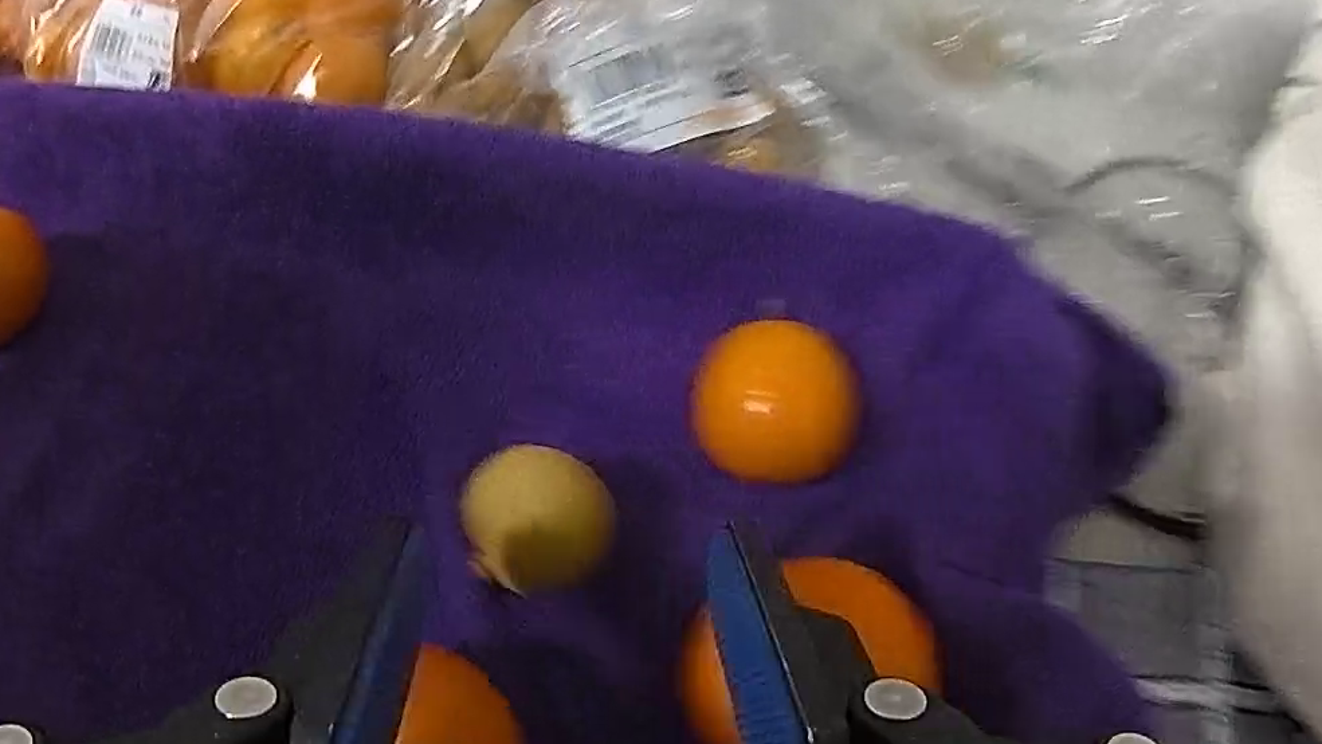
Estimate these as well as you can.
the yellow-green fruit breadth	29 mm.
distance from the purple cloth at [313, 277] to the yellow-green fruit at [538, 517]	95 mm.
